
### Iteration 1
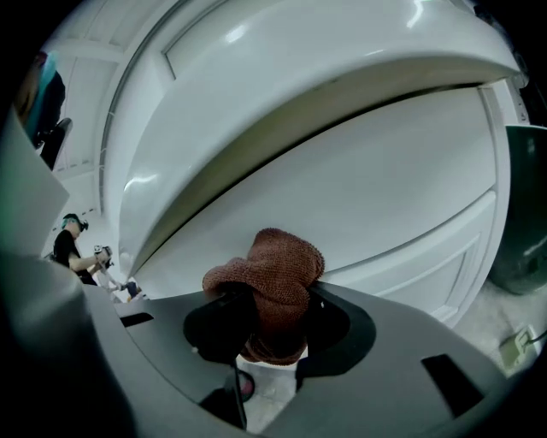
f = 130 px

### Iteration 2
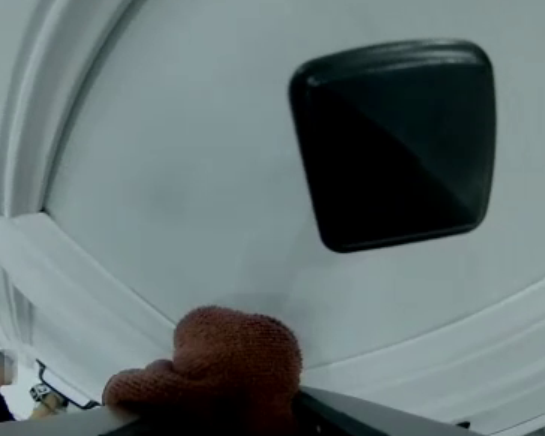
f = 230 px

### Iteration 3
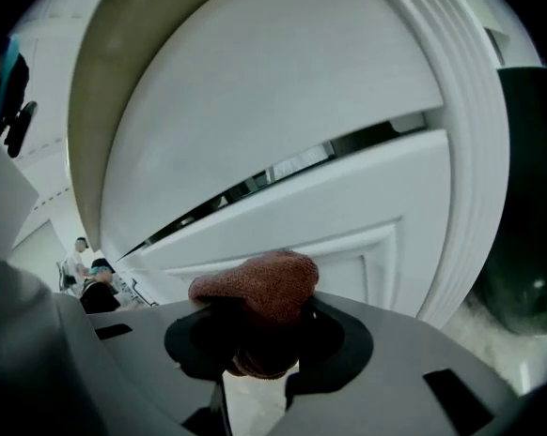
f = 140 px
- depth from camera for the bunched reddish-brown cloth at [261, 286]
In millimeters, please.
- 78 mm.
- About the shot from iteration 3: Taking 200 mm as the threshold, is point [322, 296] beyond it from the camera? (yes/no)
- No.
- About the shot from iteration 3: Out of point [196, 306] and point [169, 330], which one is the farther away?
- Point [196, 306].
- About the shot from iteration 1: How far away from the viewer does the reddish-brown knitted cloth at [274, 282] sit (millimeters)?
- 80 mm.
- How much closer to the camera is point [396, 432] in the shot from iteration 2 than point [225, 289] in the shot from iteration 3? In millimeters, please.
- 29 mm.
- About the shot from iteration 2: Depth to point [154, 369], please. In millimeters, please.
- 65 mm.
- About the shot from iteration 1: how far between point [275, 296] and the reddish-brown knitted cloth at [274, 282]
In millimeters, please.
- 9 mm.
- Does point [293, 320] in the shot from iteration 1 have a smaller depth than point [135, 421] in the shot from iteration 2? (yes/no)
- No.
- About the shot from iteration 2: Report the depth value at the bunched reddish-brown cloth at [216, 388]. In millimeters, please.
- 64 mm.
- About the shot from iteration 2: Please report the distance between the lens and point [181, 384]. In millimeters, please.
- 62 mm.
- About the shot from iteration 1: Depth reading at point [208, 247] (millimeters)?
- 104 mm.
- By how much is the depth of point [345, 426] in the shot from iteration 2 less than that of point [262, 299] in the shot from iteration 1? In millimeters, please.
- 25 mm.
